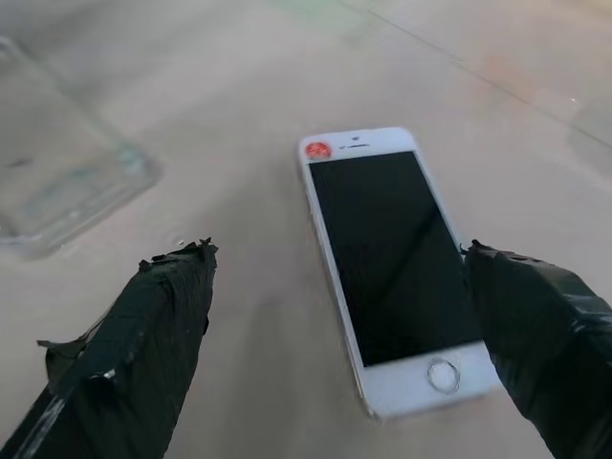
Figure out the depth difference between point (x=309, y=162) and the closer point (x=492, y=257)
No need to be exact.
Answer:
3 inches.
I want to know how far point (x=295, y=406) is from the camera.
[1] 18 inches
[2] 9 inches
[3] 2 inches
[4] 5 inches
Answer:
4
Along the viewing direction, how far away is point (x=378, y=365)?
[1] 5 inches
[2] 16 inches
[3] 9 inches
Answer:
1
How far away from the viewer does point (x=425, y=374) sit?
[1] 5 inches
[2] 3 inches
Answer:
1
